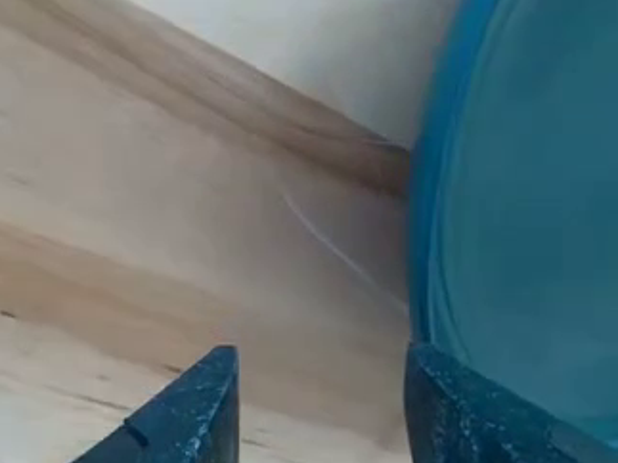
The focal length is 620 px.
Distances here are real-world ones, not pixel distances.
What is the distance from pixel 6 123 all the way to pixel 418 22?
82mm

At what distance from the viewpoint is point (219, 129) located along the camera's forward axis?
0.389ft

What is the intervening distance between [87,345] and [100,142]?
4.1cm

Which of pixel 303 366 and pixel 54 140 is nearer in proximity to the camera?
pixel 54 140

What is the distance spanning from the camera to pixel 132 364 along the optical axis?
0.414 ft

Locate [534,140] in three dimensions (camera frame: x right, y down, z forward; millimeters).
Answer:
(49, -20, 141)

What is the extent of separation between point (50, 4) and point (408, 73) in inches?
2.78

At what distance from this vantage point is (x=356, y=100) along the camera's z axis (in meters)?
0.129

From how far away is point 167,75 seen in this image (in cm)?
11.2

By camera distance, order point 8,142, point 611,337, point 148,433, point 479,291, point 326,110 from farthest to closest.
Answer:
point 611,337, point 479,291, point 326,110, point 8,142, point 148,433

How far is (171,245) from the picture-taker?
0.122 meters

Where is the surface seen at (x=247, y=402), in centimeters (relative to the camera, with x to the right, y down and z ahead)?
(-1.4, 4.0, 14.1)

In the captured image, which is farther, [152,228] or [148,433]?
[152,228]

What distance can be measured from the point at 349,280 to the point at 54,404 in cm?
6.9

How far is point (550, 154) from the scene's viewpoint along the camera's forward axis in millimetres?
143

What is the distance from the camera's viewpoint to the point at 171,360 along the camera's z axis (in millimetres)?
130

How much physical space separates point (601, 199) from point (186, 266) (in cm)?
10.0

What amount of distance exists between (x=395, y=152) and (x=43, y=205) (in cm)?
7.3

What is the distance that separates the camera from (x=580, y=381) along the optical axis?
0.170m

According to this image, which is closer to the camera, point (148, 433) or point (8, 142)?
point (148, 433)

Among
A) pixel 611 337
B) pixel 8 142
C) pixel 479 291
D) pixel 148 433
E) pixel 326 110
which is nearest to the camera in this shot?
pixel 148 433

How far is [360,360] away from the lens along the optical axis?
0.497 ft

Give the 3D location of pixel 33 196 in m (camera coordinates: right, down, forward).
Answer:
(-0.049, -0.006, 0.108)
